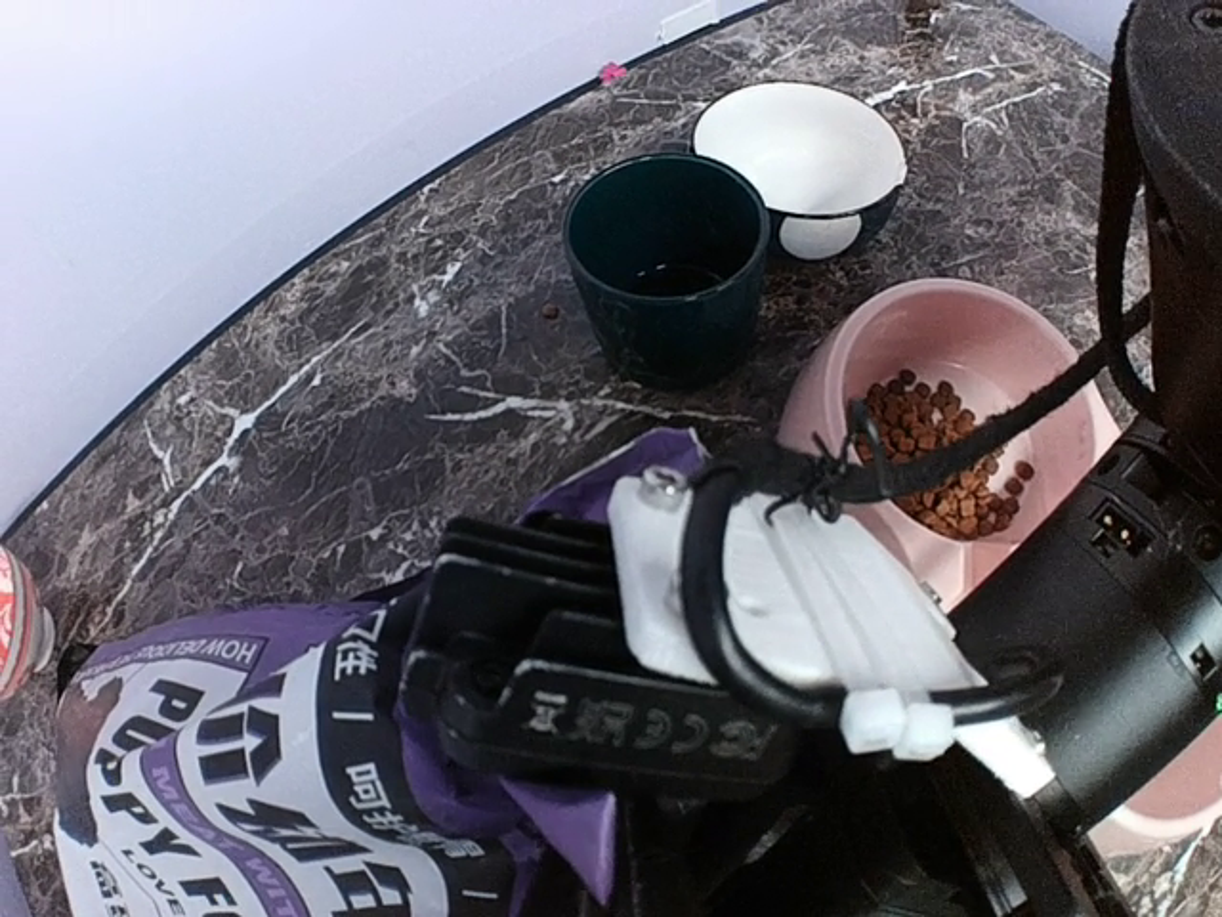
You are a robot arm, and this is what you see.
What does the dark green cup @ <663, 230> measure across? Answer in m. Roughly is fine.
approx. 0.08m

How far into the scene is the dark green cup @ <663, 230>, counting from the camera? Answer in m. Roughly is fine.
approx. 0.31m

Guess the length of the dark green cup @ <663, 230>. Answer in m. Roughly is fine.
approx. 0.11m

